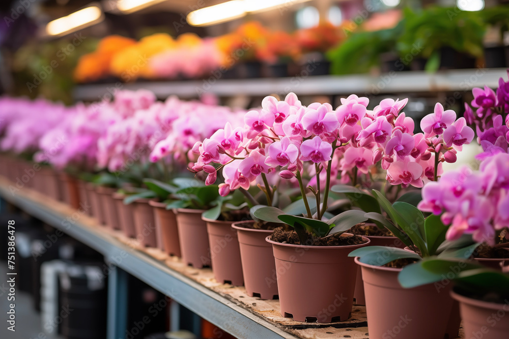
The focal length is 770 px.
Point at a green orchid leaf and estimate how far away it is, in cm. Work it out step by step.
Location: (382, 254)
Opposite edges: (348, 254), (418, 254)
Span in the image = 418 − 348 = 70 px
True span ≈ 7.7 cm
Depth = focal length × true span / span in the image = 770 × 7.7 / 70 = 84.7 cm
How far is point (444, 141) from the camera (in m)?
0.918
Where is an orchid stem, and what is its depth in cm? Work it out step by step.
Location: (326, 189)
Opposite edges: (320, 219), (331, 158)
Span in the image = √((331 − 320)² + (219 − 158)²) = 62 px
True span ≈ 7.8 cm
Depth = focal length × true span / span in the image = 770 × 7.8 / 62 = 96.9 cm
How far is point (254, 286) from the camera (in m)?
1.044
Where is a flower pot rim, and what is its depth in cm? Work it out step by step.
Location: (316, 246)
Opposite edges: (265, 240), (367, 244)
Span in the image = √((367 − 265)² + (244 − 240)²) = 102 px
True span ≈ 12.0 cm
Depth = focal length × true span / span in the image = 770 × 12.0 / 102 = 90.6 cm
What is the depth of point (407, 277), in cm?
77.9
